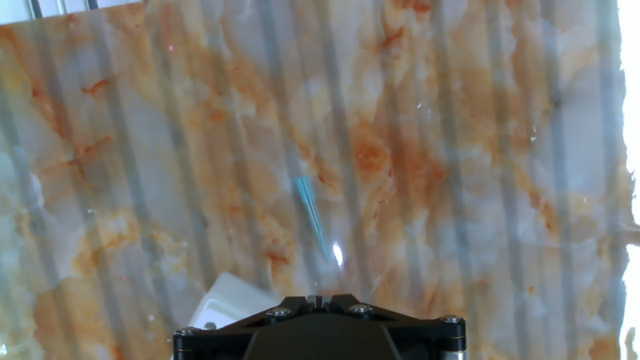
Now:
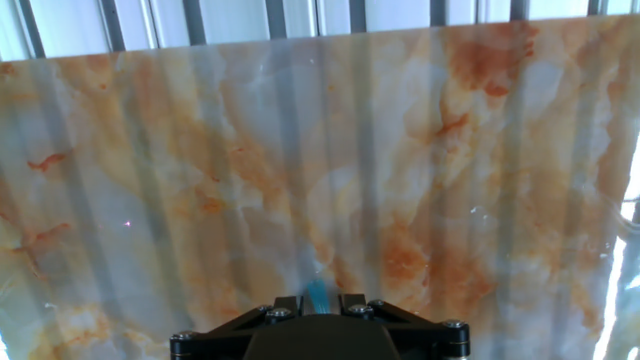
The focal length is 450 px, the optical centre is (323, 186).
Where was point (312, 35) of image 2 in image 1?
out of view
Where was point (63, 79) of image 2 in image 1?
[109, 23]
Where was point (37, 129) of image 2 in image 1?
[90, 62]
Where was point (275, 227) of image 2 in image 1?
[267, 131]
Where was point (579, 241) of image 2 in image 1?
[510, 128]
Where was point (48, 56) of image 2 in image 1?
[100, 7]
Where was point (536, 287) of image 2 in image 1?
[483, 172]
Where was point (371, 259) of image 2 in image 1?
[345, 155]
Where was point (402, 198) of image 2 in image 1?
[363, 100]
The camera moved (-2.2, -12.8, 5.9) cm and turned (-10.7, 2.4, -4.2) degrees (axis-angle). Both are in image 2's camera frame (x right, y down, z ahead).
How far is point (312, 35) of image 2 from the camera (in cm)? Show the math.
In image 1: out of view, so can't triangulate
Depth by eye ≈ 22.2 cm
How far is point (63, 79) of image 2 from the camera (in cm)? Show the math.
In image 1: (109, 23)
Lens distortion: small
Corrected for the turn = (109, 23) rotated by (10.7, -2.4, 4.2) degrees = (80, -104)
Parallax in y = -104 - 79 = -183 px
Pixels from centre = -104 - 186 = -290 px
Depth = (focal length * move down - pixels from centre * move ahead) / parallax = (450 * (-12.8) - (-290) * 5.9) / (-183) = (-5760 - (-1711)) / (-183) = -4049 / (-183) = 22.1 cm
